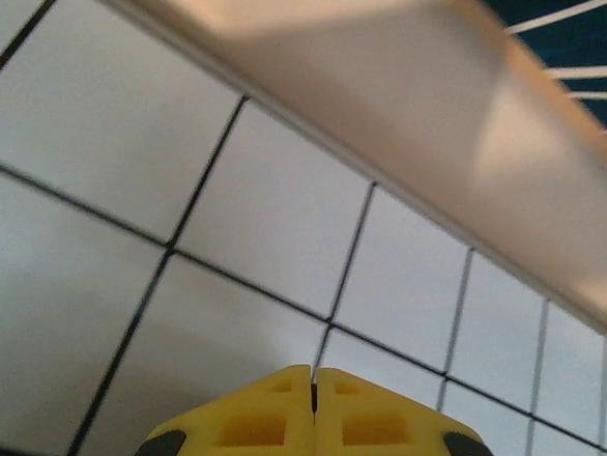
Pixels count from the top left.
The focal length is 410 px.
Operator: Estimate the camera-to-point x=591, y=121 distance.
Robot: 0.207 m
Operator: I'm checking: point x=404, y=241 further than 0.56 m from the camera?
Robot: no
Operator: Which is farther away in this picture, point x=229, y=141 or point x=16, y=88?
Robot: point x=229, y=141
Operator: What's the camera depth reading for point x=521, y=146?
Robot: 0.234 m
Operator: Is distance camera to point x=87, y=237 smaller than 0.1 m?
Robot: no
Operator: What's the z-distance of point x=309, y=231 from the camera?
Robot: 0.241 m
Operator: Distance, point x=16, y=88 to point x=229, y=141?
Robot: 0.099 m
